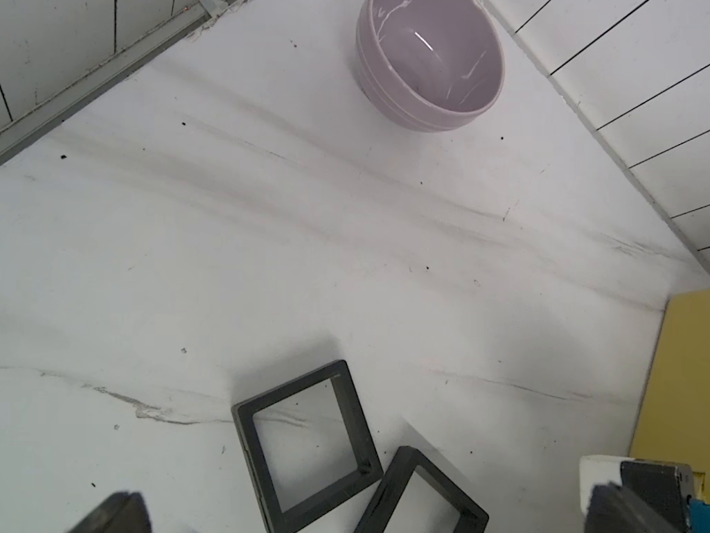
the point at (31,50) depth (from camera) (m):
0.250
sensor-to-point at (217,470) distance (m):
0.259
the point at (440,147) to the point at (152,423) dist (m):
0.279
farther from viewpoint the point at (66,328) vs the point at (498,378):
point at (498,378)
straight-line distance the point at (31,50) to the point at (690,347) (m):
0.535
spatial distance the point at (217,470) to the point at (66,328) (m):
0.106
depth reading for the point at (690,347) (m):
0.419
